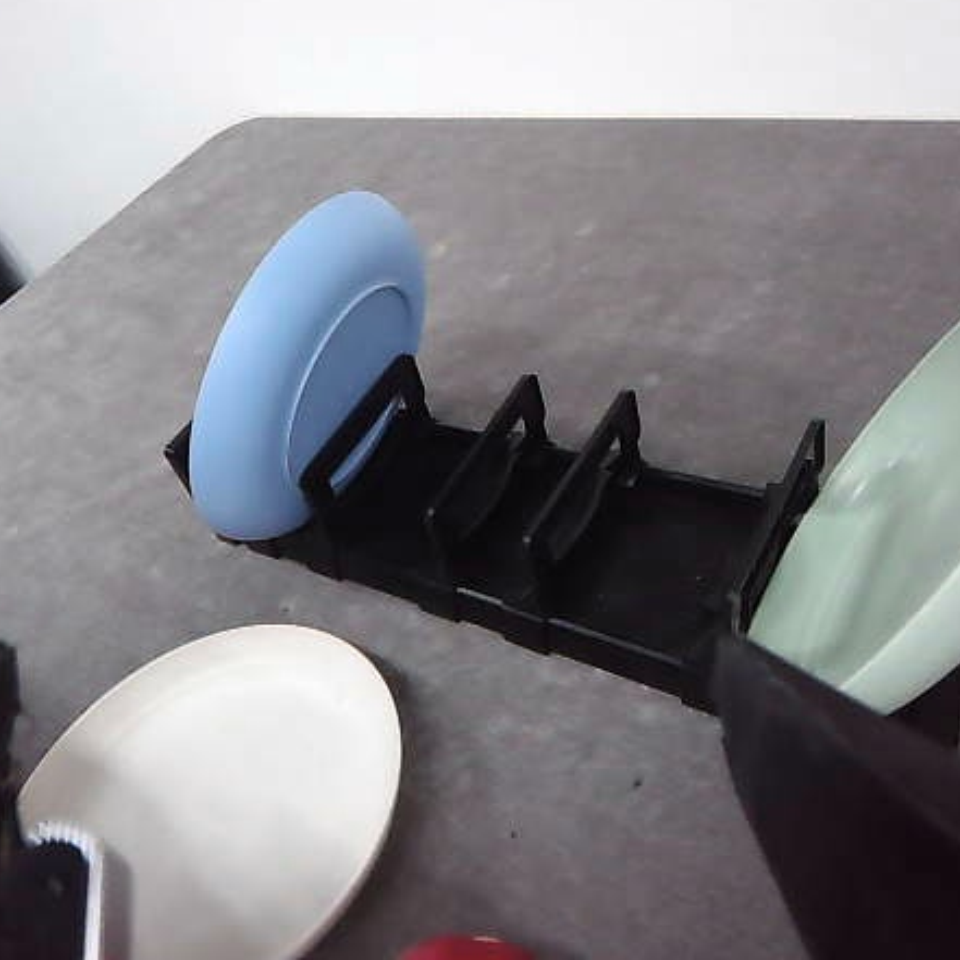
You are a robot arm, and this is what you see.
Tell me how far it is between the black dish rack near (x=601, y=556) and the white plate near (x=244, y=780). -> 8.1 inches.
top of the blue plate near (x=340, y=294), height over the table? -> 7.3 inches.
